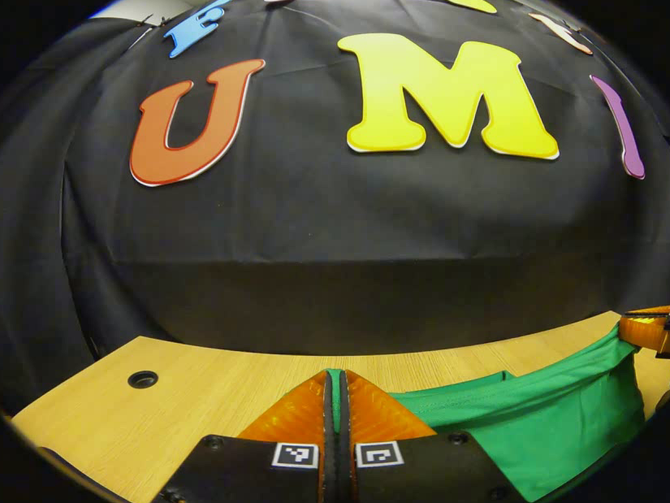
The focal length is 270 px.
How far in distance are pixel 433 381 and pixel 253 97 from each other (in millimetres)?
557

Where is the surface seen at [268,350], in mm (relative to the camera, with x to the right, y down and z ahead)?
(-107, 179, 378)

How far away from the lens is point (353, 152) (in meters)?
0.331

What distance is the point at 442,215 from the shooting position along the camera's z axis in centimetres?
31.3

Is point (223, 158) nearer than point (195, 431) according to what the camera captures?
No

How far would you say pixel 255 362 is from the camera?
1.149 ft

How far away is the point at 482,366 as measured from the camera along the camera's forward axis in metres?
0.292

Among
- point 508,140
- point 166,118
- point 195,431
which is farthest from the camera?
point 166,118

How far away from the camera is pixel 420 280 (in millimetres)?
329

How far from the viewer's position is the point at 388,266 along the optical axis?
329 mm

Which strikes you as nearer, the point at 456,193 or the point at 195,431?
the point at 195,431

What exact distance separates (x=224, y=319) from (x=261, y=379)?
0.127 meters

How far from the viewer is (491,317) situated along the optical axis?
1.089ft

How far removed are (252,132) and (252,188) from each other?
10.7 cm

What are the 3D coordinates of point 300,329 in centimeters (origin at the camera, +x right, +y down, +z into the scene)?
(-5.0, 12.9, 36.3)

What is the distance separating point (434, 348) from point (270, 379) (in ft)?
0.817

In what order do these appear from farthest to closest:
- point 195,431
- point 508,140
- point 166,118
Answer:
point 166,118
point 508,140
point 195,431

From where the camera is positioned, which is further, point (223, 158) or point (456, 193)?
point (223, 158)

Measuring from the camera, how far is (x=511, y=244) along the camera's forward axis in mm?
304

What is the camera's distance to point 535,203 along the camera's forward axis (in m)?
0.290

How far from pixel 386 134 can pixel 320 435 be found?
0.369 meters

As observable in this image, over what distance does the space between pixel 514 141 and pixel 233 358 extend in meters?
0.576

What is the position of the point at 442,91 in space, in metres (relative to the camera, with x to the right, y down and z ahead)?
(0.161, -0.281, 0.301)
